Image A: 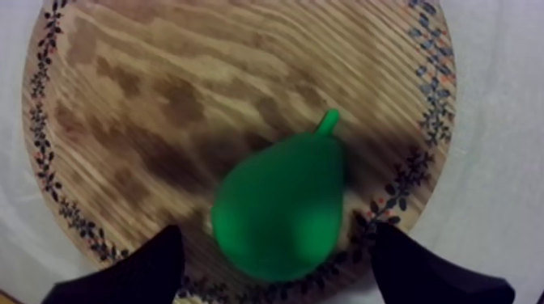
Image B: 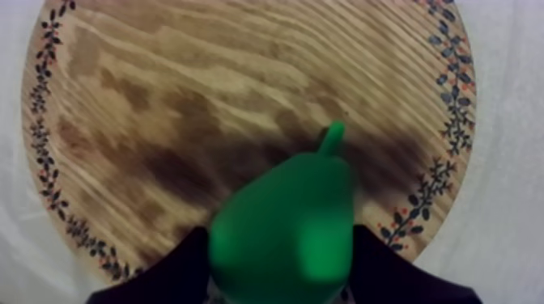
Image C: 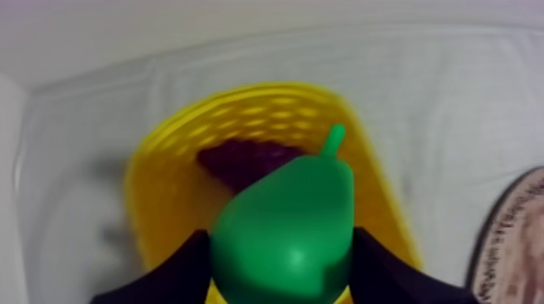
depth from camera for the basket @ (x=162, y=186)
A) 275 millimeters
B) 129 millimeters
A
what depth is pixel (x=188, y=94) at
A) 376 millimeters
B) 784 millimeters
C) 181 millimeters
A
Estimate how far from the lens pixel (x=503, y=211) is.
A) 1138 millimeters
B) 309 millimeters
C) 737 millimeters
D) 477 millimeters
B
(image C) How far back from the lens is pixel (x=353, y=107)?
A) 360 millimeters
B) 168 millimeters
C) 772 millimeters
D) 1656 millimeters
A
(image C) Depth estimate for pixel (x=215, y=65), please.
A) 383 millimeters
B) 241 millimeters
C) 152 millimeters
A
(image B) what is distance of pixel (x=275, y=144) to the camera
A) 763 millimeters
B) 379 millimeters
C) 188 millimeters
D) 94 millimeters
C
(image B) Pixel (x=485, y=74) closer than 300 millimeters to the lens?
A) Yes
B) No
A
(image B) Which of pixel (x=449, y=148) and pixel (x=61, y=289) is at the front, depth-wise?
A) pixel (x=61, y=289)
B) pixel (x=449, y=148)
B
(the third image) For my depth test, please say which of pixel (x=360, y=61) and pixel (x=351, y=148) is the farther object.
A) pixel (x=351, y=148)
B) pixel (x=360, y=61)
B
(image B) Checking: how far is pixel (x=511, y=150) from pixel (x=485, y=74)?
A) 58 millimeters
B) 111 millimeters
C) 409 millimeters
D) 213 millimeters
A
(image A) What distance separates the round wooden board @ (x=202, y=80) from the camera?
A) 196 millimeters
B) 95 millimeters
A
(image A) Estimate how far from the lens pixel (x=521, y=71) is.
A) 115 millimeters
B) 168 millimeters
B
